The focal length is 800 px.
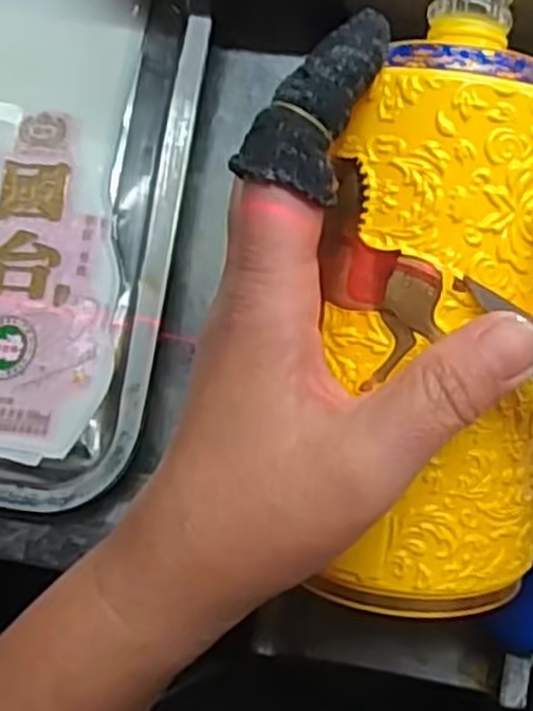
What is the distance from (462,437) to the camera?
0.706 ft

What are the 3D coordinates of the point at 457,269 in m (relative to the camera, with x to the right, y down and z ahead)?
(0.051, -0.023, 0.207)

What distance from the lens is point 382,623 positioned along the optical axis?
310 millimetres

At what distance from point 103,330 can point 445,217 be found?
0.200m

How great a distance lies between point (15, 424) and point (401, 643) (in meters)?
0.188

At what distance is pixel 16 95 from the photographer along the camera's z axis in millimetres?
398

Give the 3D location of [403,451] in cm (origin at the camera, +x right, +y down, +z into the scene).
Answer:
(3.3, 2.3, 19.0)

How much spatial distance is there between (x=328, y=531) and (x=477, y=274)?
77 millimetres

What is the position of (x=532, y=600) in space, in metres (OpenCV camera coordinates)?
(0.097, 0.089, 0.283)

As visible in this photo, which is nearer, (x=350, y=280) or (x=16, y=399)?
(x=350, y=280)

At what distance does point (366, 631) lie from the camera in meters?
0.311

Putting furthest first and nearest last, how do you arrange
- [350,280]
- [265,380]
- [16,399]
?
[16,399] > [350,280] > [265,380]

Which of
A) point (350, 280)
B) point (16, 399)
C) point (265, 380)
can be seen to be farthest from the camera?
point (16, 399)

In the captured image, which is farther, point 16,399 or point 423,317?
point 16,399

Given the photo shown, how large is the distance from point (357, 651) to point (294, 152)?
199 millimetres

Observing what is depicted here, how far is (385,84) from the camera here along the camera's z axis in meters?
0.208

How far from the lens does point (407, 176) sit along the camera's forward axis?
207 millimetres

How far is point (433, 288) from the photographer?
0.682ft

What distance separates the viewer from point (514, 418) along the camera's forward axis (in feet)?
0.717

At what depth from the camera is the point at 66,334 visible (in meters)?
0.372

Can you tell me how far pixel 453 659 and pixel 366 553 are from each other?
11.0cm

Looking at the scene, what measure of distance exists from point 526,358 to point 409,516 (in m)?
0.058
